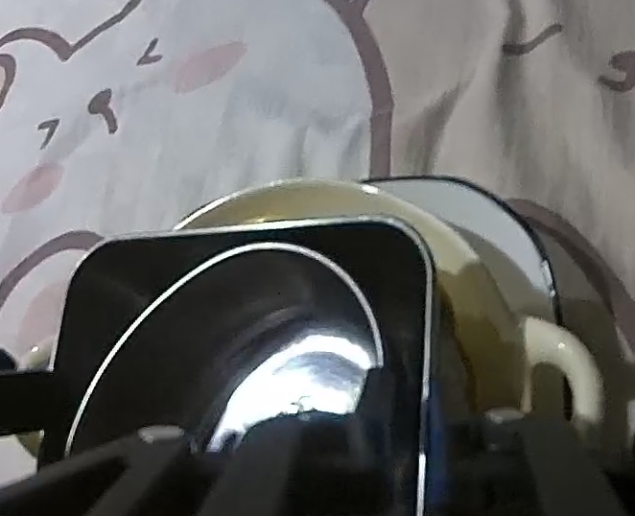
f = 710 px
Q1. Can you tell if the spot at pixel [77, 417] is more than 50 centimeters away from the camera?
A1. no

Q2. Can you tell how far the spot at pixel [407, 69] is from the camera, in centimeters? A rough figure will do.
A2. 37 centimeters

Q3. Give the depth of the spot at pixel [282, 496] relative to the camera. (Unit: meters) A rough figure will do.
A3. 0.08 meters

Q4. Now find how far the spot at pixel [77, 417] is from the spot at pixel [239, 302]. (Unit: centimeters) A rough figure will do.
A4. 7 centimeters

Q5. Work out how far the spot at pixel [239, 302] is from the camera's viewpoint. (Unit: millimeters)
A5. 238 millimeters

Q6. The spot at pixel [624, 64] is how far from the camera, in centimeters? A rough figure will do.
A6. 32 centimeters

